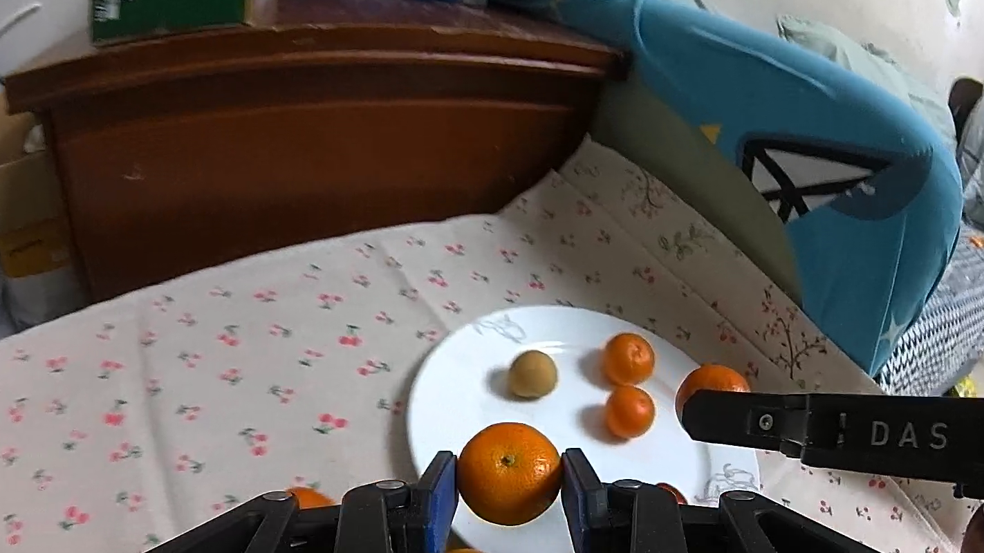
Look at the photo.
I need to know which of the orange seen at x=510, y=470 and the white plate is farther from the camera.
Out of the orange seen at x=510, y=470 and the white plate, the one further from the camera is the white plate.
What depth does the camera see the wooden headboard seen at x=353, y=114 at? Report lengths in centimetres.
Along the camera's viewing axis, the wooden headboard seen at x=353, y=114 is 34.4 centimeters out.
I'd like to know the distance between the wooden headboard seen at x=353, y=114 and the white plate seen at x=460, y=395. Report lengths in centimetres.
The distance from the wooden headboard seen at x=353, y=114 to the white plate seen at x=460, y=395 is 22.4 centimeters.
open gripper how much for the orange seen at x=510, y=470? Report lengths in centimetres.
The estimated width of the orange seen at x=510, y=470 is 3.0 centimeters.
